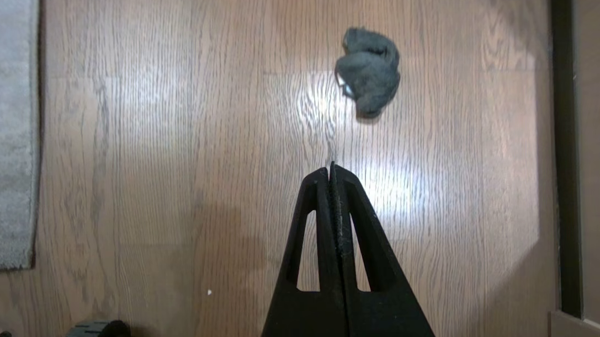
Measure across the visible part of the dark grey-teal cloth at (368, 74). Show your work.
Real size: about 11.2 cm
Edge pixels: (335, 65), (399, 83)
Size in the image = sqrt((399 - 335)^2 + (83 - 65)^2) = 66 px
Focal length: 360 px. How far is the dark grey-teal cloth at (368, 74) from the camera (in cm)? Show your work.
Depth = focal length * real size / size in the image = 360 * 11.2 / 66 = 61.1 cm
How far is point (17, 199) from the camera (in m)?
0.61
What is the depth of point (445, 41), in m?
0.64
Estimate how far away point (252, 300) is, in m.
0.61
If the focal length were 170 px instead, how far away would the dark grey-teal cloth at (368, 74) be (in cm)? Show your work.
Depth = focal length * real size / size in the image = 170 * 11.2 / 66 = 28.8 cm
